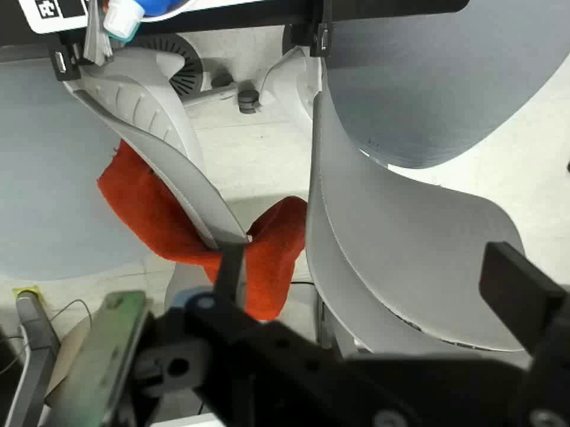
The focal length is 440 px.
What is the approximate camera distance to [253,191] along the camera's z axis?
4.753ft

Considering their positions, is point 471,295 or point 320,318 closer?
point 471,295

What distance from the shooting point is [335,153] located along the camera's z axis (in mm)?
472

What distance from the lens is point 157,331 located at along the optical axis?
10.3cm

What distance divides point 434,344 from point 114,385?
1.600 feet

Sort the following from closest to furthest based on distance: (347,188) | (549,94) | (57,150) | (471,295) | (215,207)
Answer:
(215,207)
(347,188)
(471,295)
(57,150)
(549,94)

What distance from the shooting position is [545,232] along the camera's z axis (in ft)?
5.787

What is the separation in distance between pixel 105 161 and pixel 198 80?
0.466 m

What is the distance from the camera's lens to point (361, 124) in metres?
0.819

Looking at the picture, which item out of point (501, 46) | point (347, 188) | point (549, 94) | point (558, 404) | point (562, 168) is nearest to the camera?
point (558, 404)

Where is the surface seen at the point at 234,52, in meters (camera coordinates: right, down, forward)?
(-0.140, -0.445, 1.204)

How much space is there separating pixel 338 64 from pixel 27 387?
1463mm

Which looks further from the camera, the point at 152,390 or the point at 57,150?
the point at 57,150

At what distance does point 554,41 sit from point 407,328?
59.4 centimetres

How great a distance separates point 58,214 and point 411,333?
730mm

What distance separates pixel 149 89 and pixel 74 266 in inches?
17.64

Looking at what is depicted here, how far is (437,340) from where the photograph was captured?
0.514m

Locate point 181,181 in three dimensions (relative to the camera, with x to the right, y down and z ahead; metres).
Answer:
(-0.100, -0.031, 0.425)

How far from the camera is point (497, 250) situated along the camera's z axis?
154 mm

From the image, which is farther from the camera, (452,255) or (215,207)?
(452,255)

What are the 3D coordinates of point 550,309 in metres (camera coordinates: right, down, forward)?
(0.079, 0.029, 0.128)

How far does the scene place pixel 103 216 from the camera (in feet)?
2.952

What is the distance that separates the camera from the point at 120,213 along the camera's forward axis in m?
0.597
